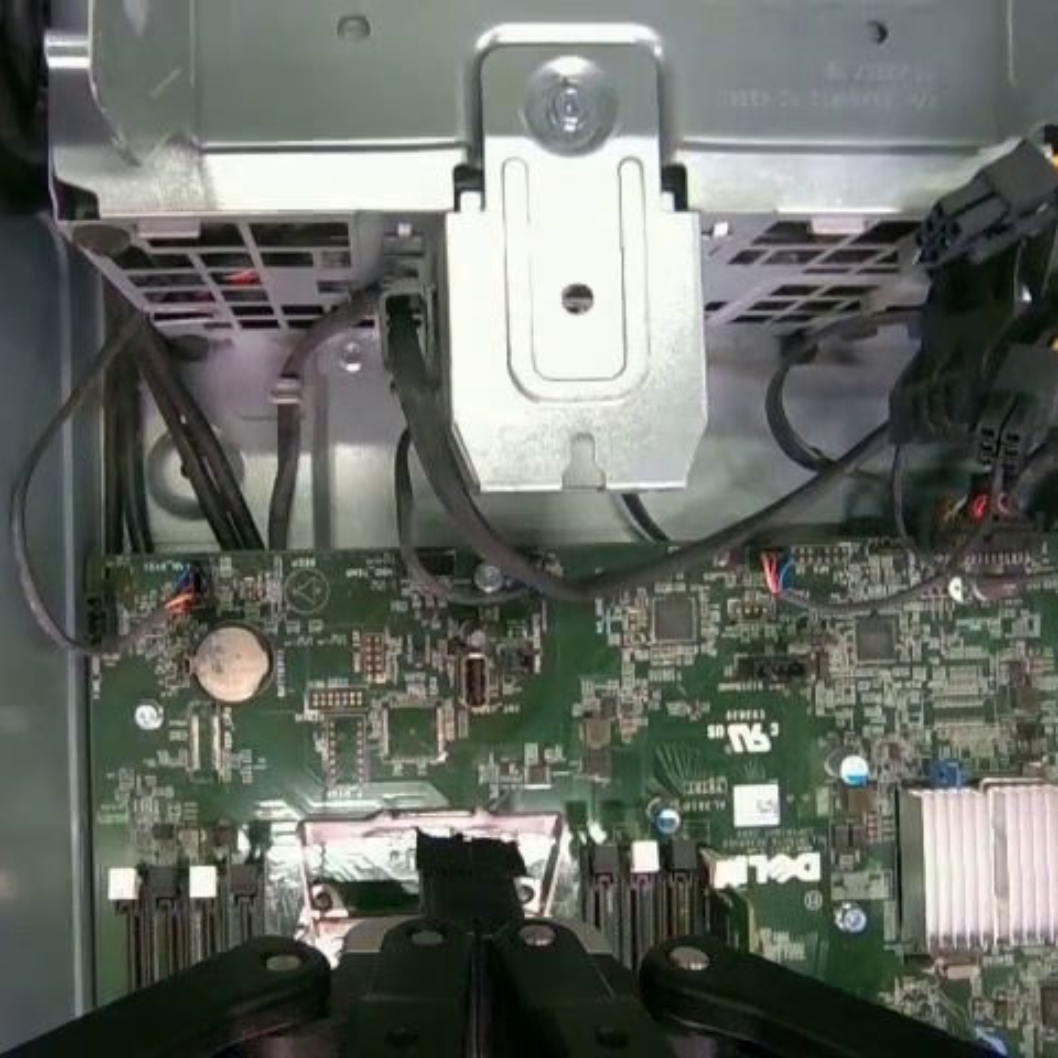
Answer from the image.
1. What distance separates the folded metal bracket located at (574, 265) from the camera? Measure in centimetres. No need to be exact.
Its depth is about 16 cm.
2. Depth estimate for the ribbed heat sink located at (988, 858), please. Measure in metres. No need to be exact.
That's 0.24 m.
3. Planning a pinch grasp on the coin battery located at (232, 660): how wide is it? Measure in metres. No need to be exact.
Maybe 0.02 m.
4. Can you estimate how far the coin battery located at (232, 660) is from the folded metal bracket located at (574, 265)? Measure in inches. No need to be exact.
It comes to 5 in.
